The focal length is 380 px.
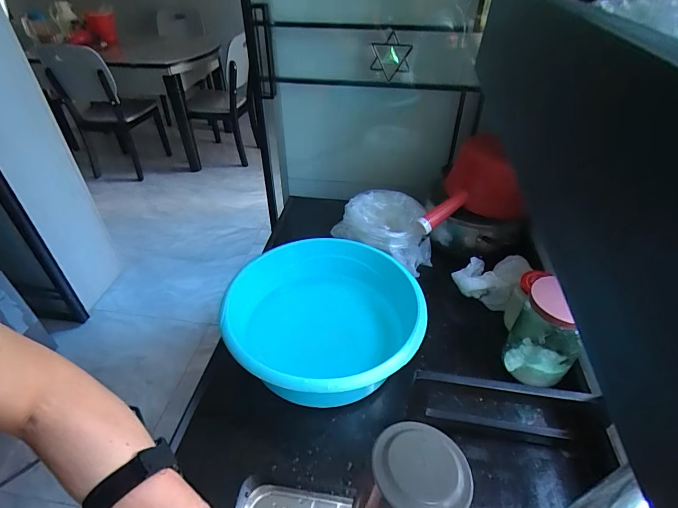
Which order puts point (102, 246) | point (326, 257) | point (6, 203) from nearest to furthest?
point (326, 257) → point (6, 203) → point (102, 246)

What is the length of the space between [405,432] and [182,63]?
2502mm

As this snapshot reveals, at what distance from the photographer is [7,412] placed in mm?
286

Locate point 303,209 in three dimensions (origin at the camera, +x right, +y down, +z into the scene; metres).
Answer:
(-0.099, -0.122, 1.053)

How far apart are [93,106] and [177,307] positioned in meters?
1.467

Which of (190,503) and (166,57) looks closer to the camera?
(190,503)

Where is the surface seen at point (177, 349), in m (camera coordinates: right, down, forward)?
(-0.681, 0.403, 1.609)

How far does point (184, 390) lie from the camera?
1432 mm

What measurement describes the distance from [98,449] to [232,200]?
7.435 ft

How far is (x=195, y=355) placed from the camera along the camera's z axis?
1.565 meters

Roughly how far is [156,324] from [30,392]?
5.081 feet

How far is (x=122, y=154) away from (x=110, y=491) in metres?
2.605

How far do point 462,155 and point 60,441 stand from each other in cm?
82.3

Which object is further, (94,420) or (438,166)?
(438,166)

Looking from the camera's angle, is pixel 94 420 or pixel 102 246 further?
pixel 102 246

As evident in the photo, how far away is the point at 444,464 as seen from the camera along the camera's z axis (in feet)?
0.760

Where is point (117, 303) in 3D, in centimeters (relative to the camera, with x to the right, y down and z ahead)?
(-103.7, 23.2, 178.8)

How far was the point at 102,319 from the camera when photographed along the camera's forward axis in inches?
67.35

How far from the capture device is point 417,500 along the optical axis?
215 mm

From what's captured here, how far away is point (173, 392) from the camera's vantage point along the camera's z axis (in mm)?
1430

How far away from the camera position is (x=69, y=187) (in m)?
1.557

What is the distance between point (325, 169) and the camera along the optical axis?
120.1 centimetres

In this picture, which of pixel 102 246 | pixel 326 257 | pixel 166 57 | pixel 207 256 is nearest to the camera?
pixel 326 257
